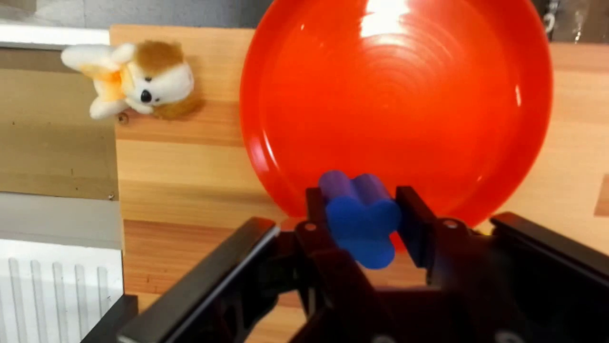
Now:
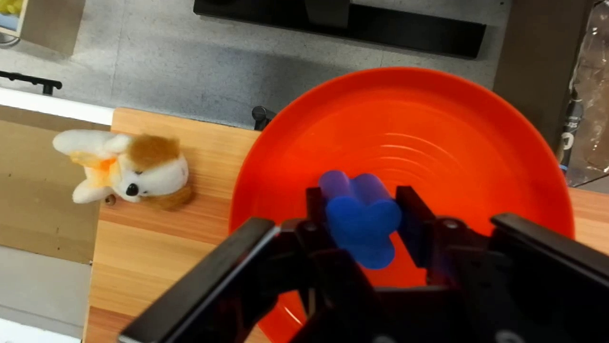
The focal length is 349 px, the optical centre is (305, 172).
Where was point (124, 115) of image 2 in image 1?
[120, 30]
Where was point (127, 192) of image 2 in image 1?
[141, 100]
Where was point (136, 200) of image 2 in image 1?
[150, 110]
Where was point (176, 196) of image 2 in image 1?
[187, 101]
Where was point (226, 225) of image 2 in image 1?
[237, 126]
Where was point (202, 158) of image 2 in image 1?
[204, 65]
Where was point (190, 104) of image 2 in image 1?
hidden
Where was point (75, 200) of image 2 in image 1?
[93, 116]
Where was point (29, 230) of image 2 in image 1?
[45, 175]
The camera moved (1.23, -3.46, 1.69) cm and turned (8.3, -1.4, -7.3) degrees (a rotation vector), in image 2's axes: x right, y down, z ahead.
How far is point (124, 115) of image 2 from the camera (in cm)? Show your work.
In image 1: (120, 30)
Lens distortion: small
Corrected for the turn = (120, 30) rotated by (-8.3, 1.4, 7.3) degrees = (155, 67)
Disparity in y = 67 - 115 = -48 px
Pixels from centre = 67 - 172 = -105 px
Depth = (focal length × move down - pixels from centre × move ahead) / disparity = (349 × (-3.46) - (-105) × 1.69) / (-48) = (-1207.54 - (-177.45)) / (-48) = -1030.09 / (-48) = 21.5 cm
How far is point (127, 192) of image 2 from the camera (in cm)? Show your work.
In image 1: (141, 100)
Lens distortion: small
Corrected for the turn = (141, 100) rotated by (-8.3, 1.4, 7.3) degrees = (162, 133)
Disparity in y = 133 - 192 = -59 px
Pixels from centre = 133 - 172 = -39 px
Depth = (focal length × move down - pixels from centre × move ahead) / disparity = (349 × (-3.46) - (-39) × 1.69) / (-59) = (-1207.54 - (-65.91)) / (-59) = -1141.63 / (-59) = 19.3 cm
